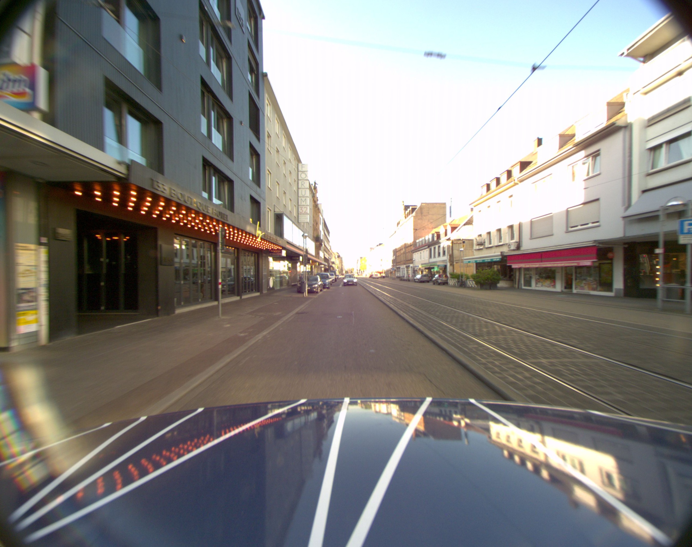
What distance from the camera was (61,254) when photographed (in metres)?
5.39

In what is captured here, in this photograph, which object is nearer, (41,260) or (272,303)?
(41,260)

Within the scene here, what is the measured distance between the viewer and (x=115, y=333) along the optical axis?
262 inches

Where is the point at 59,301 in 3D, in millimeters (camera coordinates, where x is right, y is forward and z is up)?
(-6380, 5388, -567)

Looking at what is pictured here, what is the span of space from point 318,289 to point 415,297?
7814 mm

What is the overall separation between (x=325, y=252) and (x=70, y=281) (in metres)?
62.7

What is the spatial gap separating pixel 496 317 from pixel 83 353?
37.6 ft

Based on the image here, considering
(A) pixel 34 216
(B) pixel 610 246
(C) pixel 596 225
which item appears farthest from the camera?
(C) pixel 596 225

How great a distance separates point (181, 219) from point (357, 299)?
1070 centimetres

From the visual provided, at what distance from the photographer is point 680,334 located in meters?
6.65

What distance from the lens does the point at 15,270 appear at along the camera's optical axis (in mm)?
4713

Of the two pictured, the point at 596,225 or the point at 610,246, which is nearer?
the point at 610,246

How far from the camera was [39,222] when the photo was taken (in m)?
5.05

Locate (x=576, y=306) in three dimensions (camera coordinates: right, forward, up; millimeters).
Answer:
(11989, 12718, -1573)

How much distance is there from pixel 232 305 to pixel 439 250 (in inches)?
1570

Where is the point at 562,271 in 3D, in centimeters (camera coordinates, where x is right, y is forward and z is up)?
(1666, 1884, 37)

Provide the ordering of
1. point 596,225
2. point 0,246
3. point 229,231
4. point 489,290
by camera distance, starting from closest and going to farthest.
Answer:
point 0,246
point 229,231
point 596,225
point 489,290

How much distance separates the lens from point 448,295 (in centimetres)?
1808

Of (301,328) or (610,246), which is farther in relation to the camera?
(610,246)

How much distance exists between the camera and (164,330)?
713 centimetres

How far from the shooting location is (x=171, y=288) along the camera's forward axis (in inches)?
348

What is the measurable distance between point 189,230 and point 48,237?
476 centimetres

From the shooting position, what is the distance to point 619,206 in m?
14.8
